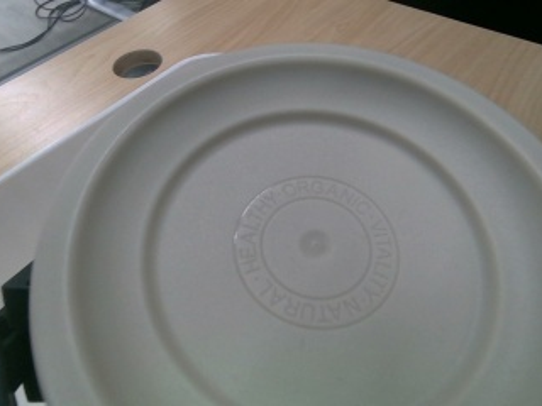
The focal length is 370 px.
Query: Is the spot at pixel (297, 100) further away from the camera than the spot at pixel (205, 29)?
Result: nope
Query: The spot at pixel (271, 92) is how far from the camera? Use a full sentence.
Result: Relative to the camera, the spot at pixel (271, 92) sits at a depth of 97 mm.
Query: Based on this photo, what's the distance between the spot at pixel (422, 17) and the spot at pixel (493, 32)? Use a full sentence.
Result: A string stretched from the spot at pixel (422, 17) to the spot at pixel (493, 32) would measure 71 mm.
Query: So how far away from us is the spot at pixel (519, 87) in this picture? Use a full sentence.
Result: As far as I can tell, the spot at pixel (519, 87) is 321 mm from the camera.
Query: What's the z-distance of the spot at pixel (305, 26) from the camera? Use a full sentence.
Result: The estimated depth of the spot at pixel (305, 26) from the camera is 393 mm.
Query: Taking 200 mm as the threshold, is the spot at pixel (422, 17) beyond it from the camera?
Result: yep
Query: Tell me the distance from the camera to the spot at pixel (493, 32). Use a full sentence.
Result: Seen from the camera, the spot at pixel (493, 32) lies at a depth of 372 mm.
